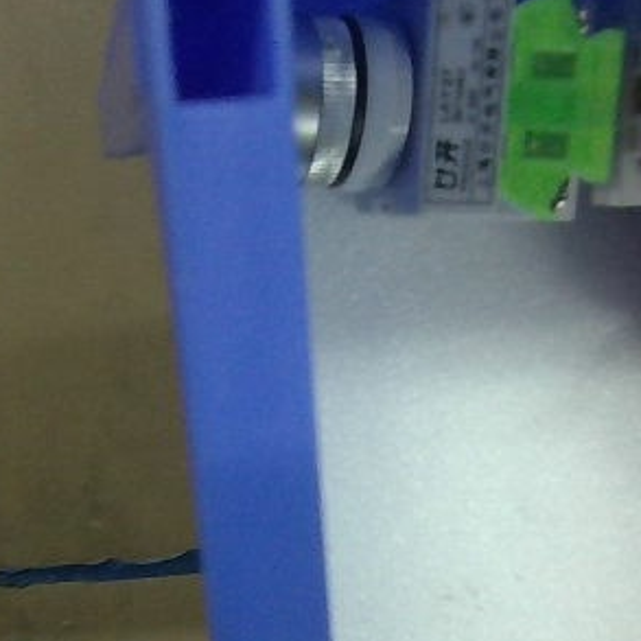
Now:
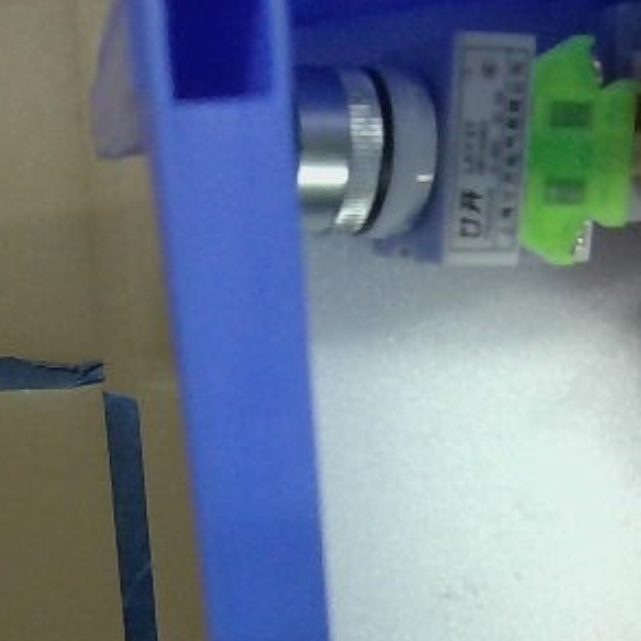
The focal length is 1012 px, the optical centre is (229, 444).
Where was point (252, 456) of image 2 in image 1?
moved
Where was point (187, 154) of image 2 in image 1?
moved
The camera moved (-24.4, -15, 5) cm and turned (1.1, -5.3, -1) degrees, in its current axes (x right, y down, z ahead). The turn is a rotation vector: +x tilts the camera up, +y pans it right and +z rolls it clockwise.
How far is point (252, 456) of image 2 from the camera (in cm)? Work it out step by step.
Same point in image 1: it moved, so can't triangulate
Estimated depth ≈ 9.1 cm
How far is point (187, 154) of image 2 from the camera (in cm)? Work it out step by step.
Same point in image 1: it moved, so can't triangulate
Estimated depth ≈ 8.3 cm
